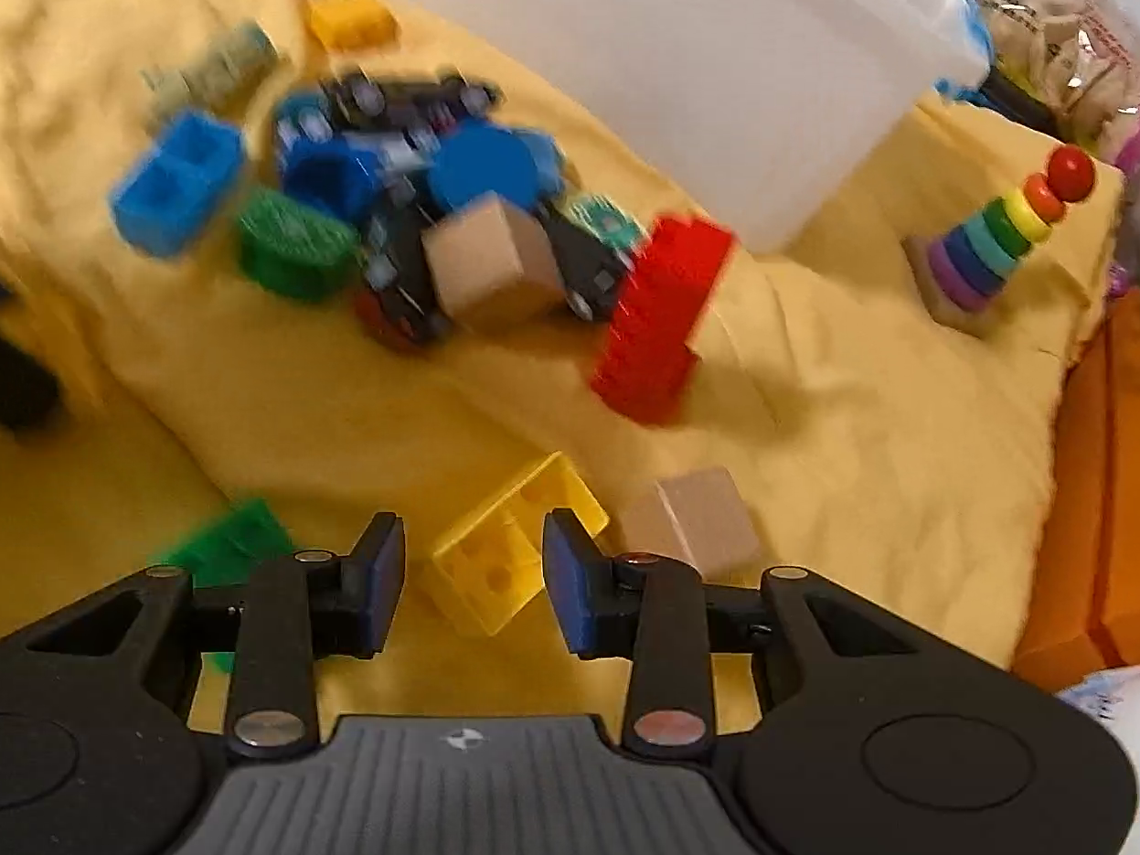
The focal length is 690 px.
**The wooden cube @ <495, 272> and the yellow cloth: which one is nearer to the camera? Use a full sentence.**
Looking at the wooden cube @ <495, 272> and the yellow cloth, the camera sits closer to the wooden cube.

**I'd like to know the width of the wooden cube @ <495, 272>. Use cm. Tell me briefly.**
The breadth of the wooden cube @ <495, 272> is about 3.6 centimeters.

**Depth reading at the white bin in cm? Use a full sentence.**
In camera coordinates, the white bin has a depth of 20.3 centimeters.

